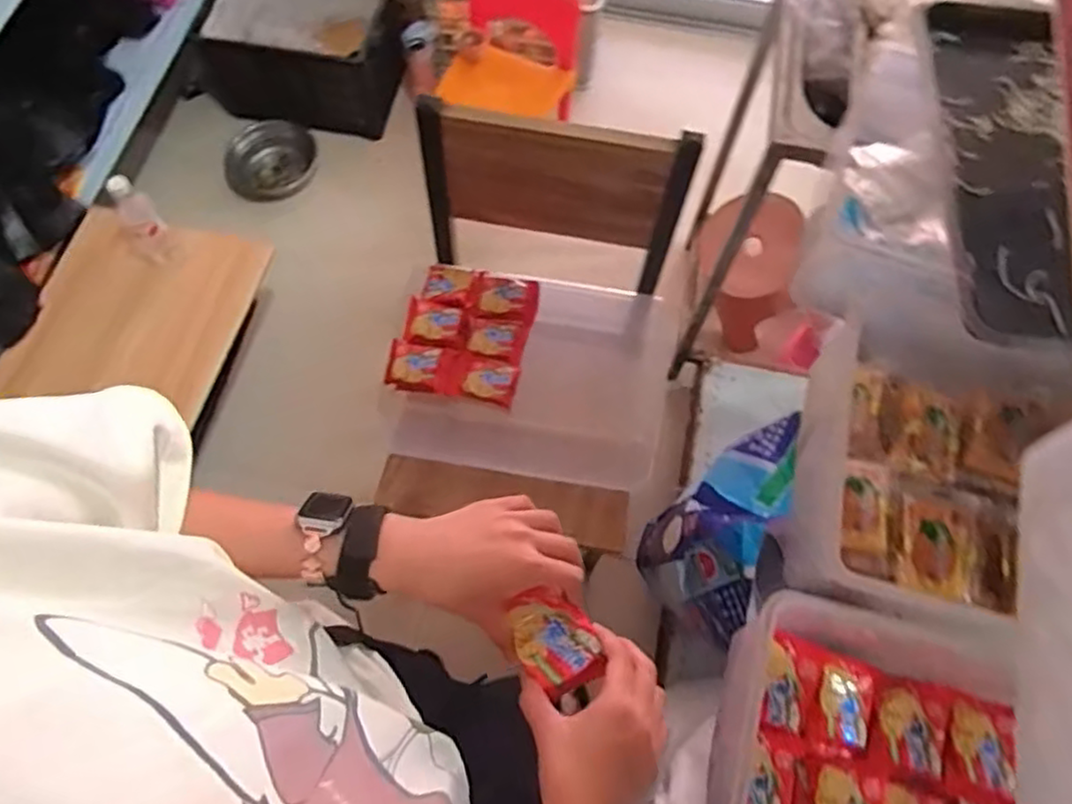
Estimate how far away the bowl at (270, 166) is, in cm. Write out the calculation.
Endpoints: (223, 161), (315, 161)
Real span ≈ 23.1 cm
Apparent span = 315 - 223 = 92 px
Focal length ≈ 700 px
Distance from the camera = focal length × real span / apparent span = 700 × 23.1 / 92 = 175.8 cm
